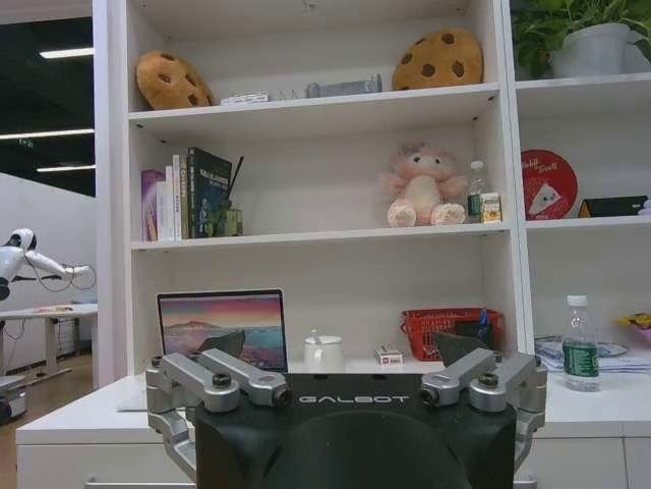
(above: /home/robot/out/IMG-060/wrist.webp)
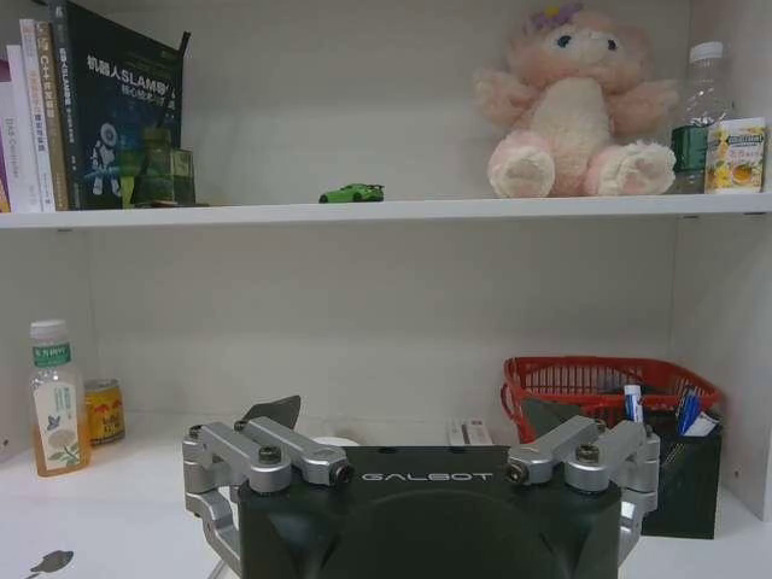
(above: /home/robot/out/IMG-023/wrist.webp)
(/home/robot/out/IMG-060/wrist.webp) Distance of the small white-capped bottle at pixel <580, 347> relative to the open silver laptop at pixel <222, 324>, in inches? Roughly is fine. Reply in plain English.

About 29 inches apart.

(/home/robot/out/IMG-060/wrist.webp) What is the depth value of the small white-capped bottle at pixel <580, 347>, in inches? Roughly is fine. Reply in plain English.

It's 29 inches away.

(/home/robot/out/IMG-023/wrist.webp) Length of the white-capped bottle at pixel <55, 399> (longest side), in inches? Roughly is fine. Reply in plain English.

Around 8 inches long.

